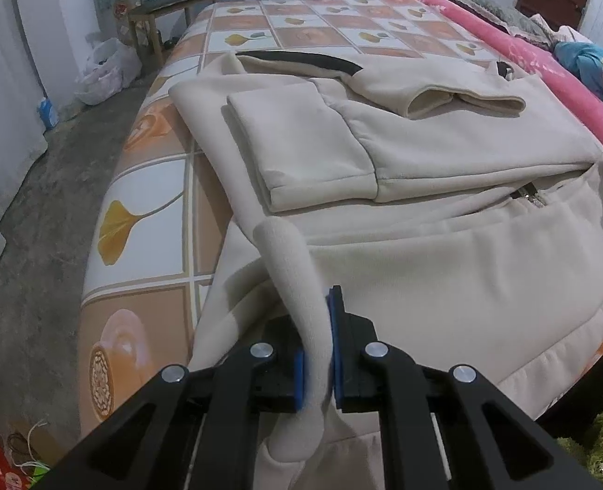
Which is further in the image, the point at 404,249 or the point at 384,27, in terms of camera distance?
the point at 384,27

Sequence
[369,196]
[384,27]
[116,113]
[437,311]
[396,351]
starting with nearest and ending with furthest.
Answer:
1. [396,351]
2. [437,311]
3. [369,196]
4. [384,27]
5. [116,113]

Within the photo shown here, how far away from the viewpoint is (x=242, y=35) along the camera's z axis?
12.40 inches

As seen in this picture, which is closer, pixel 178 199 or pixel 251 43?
pixel 178 199

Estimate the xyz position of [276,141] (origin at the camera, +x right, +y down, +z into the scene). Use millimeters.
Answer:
(-15, -59, 157)

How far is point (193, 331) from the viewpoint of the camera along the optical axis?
127 mm

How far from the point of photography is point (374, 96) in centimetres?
19.6

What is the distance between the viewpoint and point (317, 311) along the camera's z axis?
0.294ft

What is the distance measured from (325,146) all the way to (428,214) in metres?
0.07

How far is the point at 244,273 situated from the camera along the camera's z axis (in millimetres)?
128

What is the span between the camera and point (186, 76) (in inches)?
9.70

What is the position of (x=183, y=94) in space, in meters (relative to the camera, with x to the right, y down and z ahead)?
(-0.095, -0.116, 0.188)

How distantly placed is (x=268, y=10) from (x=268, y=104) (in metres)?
0.42

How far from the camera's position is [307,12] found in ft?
1.32

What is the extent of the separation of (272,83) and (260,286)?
0.17 m

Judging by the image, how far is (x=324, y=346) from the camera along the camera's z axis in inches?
3.31

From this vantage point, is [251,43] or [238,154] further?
[251,43]

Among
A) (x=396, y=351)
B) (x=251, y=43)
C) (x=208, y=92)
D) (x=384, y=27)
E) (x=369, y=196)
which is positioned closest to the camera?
(x=396, y=351)

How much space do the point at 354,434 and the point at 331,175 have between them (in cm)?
12.9

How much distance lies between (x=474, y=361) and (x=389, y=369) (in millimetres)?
78

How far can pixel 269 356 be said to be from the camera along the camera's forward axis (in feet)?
0.26

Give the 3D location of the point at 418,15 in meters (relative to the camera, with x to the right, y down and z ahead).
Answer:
(0.254, -0.507, 0.439)

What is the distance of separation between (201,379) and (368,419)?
77 mm
